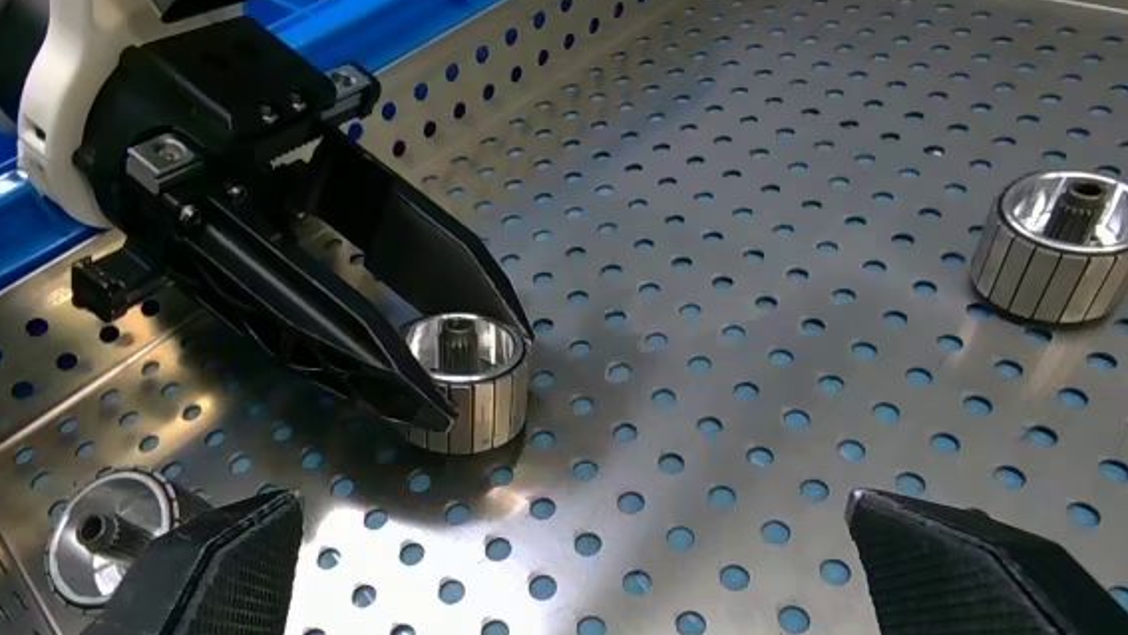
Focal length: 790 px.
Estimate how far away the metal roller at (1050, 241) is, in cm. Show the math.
Real size ≈ 3.9 cm
Endpoints: (1050, 172), (1050, 321)
Apparent size = 321 − 172 = 149 px
Depth = focal length × real size / apparent size = 790 × 3.9 / 149 = 20.7 cm
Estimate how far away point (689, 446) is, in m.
0.20
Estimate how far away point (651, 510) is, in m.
0.19
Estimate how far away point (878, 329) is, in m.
0.21
